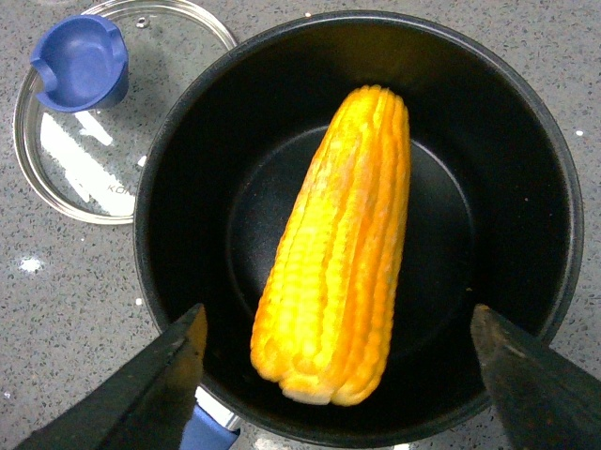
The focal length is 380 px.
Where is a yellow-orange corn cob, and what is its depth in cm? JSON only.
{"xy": [320, 342], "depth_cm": 14.2}
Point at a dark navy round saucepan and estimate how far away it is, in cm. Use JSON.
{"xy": [493, 241], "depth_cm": 19.6}
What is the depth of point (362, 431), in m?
0.129
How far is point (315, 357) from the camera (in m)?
0.140
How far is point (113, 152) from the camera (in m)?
0.257
